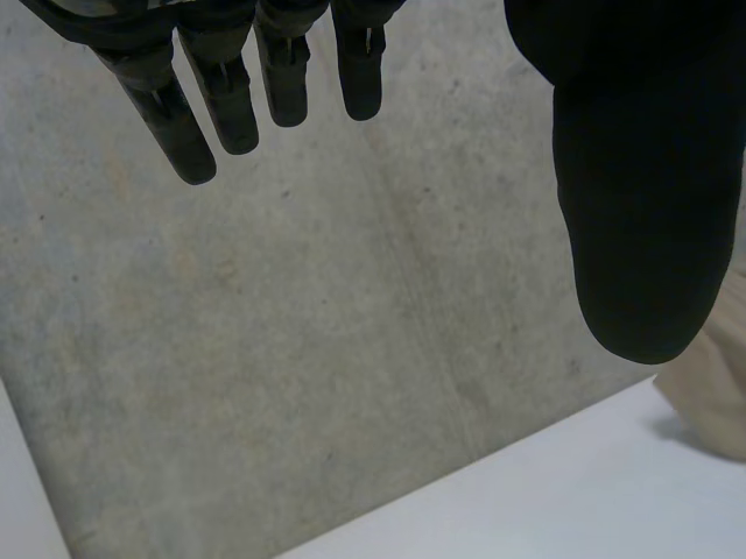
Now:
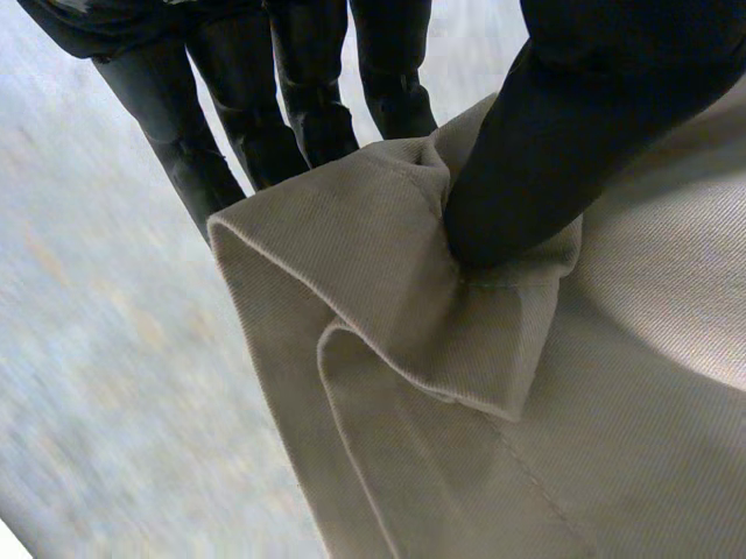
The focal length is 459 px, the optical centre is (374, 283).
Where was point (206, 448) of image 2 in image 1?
[203, 387]
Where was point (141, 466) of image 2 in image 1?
[140, 384]
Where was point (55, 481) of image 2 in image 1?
[61, 373]
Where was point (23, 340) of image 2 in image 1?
[74, 240]
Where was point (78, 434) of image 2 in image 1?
[94, 338]
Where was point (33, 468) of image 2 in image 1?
[46, 356]
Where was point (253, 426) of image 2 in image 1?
[250, 380]
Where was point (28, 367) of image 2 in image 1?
[70, 264]
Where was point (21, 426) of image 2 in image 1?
[48, 315]
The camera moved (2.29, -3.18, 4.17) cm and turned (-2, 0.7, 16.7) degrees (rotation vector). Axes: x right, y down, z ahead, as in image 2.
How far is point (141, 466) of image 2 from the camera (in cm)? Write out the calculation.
Same point in image 1: (140, 384)
Lens distortion: small
Corrected for the turn = (140, 384) rotated by (2, -0.7, -16.7) degrees = (172, 431)
Disparity in y = 431 - 466 = -35 px
Pixels from centre = 431 - 283 = 148 px
Depth = (focal length * move down - pixels from centre * move ahead) / disparity = (459 * (-3.18) - 148 * 4.17) / (-35) = (-1459.62 - 617.16) / (-35) = -2076.78 / (-35) = 59.3 cm
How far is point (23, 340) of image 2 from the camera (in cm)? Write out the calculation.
Same point in image 1: (74, 240)
Lens distortion: small
Corrected for the turn = (74, 240) rotated by (2, -0.7, -16.7) degrees = (64, 313)
Disparity in x = 64 - 23 = 41 px
Pixels from centre = 64 - 374 = -310 px
Depth = (focal length * move right - pixels from centre * move ahead) / disparity = (459 * 2.29 - (-310) * 4.17) / 41 = (1051.11 - (-1292.7)) / 41 = 2343.81 / 41 = 57.2 cm
